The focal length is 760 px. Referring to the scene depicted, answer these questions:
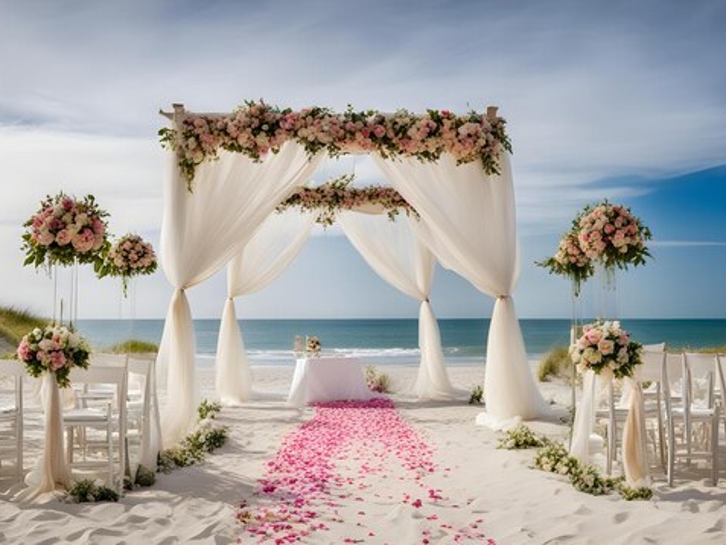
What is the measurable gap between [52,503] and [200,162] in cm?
396

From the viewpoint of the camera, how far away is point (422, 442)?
25.6 feet

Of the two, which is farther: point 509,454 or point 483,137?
point 483,137

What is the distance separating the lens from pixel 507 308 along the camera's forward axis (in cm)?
882

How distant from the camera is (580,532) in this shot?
4.50 m

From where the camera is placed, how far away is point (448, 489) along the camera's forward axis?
567cm

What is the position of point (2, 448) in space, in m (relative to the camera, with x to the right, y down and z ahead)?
(-3.19, 1.56, 6.62)

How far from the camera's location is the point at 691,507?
5.02 metres

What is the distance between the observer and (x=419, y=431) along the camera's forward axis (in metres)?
8.56

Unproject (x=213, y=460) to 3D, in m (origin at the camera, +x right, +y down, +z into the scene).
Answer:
(-1.35, 1.70, 6.83)

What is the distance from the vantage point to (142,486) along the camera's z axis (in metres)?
5.70

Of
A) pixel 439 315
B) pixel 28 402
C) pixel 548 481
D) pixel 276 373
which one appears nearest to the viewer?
pixel 548 481

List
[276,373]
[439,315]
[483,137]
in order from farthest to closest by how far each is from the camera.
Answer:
1. [439,315]
2. [276,373]
3. [483,137]

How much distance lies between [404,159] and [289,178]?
1330mm

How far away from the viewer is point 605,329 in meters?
5.63

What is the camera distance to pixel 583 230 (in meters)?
6.24

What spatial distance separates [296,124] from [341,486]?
397cm

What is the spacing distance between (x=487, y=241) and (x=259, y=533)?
5.09 m

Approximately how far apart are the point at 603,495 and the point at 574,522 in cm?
83

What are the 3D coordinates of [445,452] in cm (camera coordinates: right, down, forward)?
(77, 170, 721)

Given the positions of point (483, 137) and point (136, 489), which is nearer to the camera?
point (136, 489)

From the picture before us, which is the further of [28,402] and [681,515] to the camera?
[28,402]

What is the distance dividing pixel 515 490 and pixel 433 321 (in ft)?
21.4
